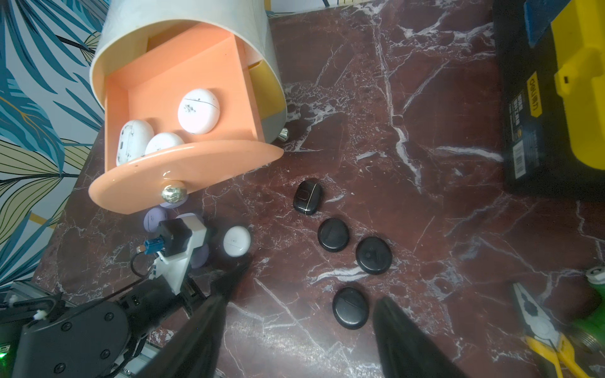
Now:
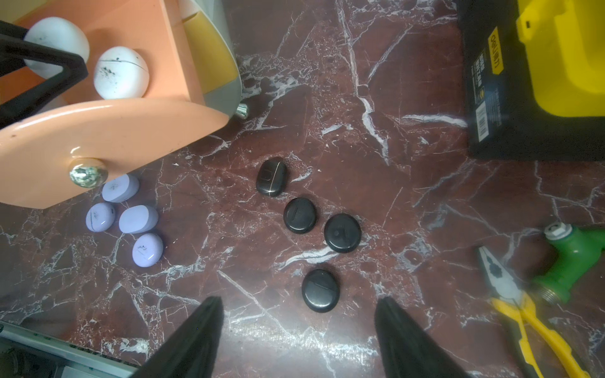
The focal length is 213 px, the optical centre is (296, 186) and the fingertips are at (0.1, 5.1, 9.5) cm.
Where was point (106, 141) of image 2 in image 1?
[191, 169]
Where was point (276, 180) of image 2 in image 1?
[312, 200]
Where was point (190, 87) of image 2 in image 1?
[256, 126]
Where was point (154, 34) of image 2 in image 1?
[225, 78]
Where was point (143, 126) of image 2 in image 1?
[221, 159]
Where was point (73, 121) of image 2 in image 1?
[177, 156]
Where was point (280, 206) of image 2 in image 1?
[314, 224]
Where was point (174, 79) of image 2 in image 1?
[241, 117]
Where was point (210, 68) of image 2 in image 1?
[263, 102]
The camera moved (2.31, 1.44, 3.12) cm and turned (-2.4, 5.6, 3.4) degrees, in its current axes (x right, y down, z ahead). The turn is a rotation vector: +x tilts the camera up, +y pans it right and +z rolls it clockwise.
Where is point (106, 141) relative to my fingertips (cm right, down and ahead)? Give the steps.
Match in image 1: (191, 169)
Lens distortion: small
Without the rotation = (191, 169) rotated by (2.4, -5.6, -3.4) degrees = (162, 166)
Disparity in x = 162 - 106 = 56 px
Pixels from centre = 162 - 296 = -134 px
Depth = (focal length × move right - pixels from centre × move ahead) / disparity = (213 × 2.31 - (-134) × 3.12) / 56 = (492.03 - (-418.08)) / 56 = 910.11 / 56 = 16.3 cm
Right of the camera ≈ -14.6 cm
Down from the camera ≈ -3.2 cm
Offset = (right, down, depth) - fingertips = (-14.6, -3.2, 16.3) - (0.1, 5.1, 9.5) = (-14.7, -8.3, 6.8) cm
Would the fingertips close on that exact spot? no
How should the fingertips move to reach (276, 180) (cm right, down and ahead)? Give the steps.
Match in image 1: (312, 200)
Lens distortion: small
Without the rotation = (312, 200) rotated by (2.4, -5.6, -3.4) degrees = (292, 191)
Disparity in x = 292 - 276 = 16 px
Pixels from centre = 292 - 296 = -4 px
Depth = (focal length × move right - pixels from centre × move ahead) / disparity = (213 × 2.31 - (-4) × 3.12) / 16 = (492.03 - (-12.48)) / 16 = 504.51 / 16 = 31.5 cm
Right of the camera ≈ -3.0 cm
Down from the camera ≈ -0.7 cm
Offset = (right, down, depth) - fingertips = (-3.0, -0.7, 31.5) - (0.1, 5.1, 9.5) = (-3.1, -5.8, 22.0) cm
Would the fingertips close on that exact spot? no
